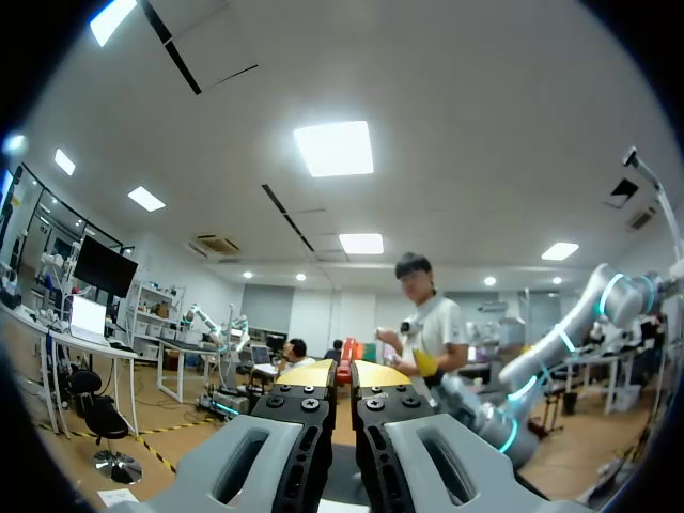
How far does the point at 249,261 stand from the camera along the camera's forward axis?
4.427 metres

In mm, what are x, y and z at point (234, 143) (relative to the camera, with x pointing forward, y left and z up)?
(1646, 1010, 1086)

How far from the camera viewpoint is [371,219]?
2.788m

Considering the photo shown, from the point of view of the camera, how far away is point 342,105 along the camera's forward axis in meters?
1.330

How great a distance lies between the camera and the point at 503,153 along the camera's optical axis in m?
1.470

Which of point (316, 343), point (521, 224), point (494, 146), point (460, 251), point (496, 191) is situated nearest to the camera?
point (494, 146)

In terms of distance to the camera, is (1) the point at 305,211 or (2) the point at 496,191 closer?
(2) the point at 496,191

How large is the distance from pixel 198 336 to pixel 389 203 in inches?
127.92

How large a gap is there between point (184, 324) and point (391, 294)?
4159 millimetres

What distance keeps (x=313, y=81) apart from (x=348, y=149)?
2.166 ft

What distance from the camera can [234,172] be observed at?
2.024 metres

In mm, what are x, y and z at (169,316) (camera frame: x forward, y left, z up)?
(3486, 3621, -1070)

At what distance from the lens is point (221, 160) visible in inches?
72.31

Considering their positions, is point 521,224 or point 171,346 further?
point 521,224

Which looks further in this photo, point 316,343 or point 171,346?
point 316,343

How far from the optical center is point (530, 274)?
3.678 m

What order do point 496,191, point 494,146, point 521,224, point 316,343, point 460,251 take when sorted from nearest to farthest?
point 494,146 → point 496,191 → point 521,224 → point 460,251 → point 316,343

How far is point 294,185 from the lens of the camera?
2.241 metres

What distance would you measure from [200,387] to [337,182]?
369.1 cm

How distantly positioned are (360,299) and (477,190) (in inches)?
141.62

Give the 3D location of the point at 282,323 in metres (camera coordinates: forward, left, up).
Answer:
(5.110, 1.525, -1.398)

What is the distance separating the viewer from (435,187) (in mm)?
2102

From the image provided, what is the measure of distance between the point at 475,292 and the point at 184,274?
6723 millimetres
